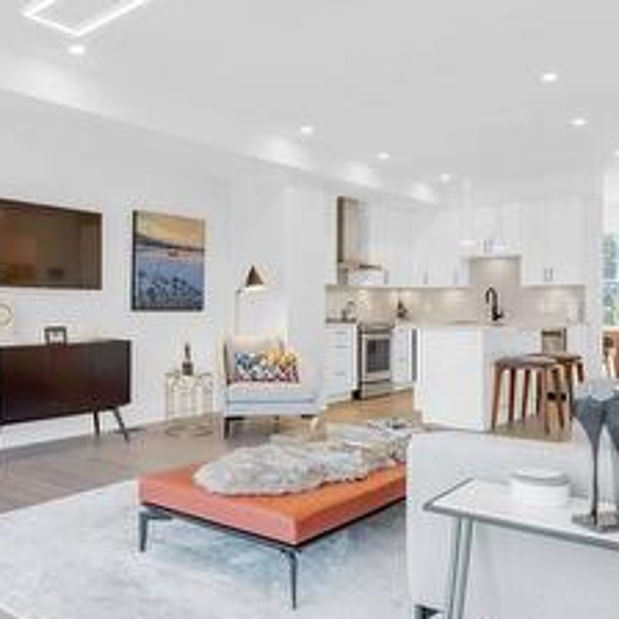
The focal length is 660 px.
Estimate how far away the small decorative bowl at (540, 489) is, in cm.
171.9
